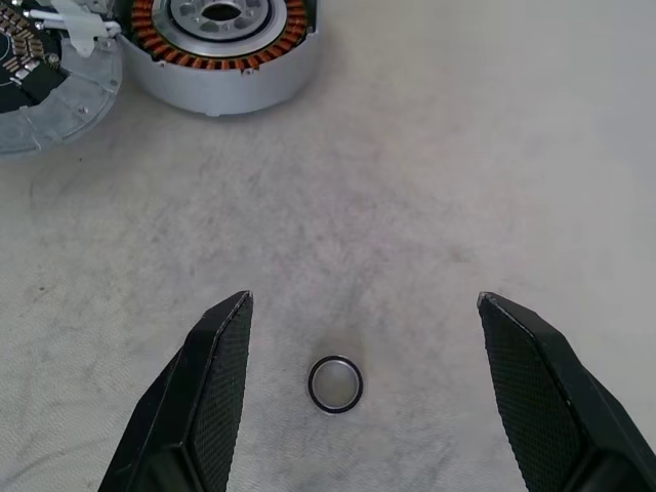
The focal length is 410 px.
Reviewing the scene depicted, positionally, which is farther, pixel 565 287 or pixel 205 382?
pixel 565 287

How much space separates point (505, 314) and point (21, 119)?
18.2 cm

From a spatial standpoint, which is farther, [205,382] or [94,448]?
[94,448]

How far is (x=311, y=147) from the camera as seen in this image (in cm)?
19.8

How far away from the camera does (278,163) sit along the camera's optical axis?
0.634 ft

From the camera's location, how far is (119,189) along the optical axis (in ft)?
0.58

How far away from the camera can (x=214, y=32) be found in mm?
185

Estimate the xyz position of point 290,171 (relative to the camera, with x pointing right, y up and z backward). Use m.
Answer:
(-0.016, 0.034, -0.192)

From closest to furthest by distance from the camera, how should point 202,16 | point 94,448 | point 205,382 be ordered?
1. point 205,382
2. point 94,448
3. point 202,16

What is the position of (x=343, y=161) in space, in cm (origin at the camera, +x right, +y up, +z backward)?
(1.0, 4.0, -19.6)

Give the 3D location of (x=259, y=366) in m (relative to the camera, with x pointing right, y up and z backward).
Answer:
(-0.024, -0.047, -0.154)

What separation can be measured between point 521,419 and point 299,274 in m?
0.11

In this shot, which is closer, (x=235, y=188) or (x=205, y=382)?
(x=205, y=382)

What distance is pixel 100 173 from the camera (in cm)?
18.0

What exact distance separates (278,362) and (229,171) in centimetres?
9.0

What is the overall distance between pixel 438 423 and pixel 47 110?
0.637 ft

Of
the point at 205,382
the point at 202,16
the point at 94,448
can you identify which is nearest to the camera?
the point at 205,382

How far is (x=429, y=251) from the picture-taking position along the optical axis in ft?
0.59

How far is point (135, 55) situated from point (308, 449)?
0.18m

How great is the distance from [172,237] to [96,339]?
49 mm

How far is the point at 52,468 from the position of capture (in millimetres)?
133

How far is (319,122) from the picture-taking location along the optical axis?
0.20 meters

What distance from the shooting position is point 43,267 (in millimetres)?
159
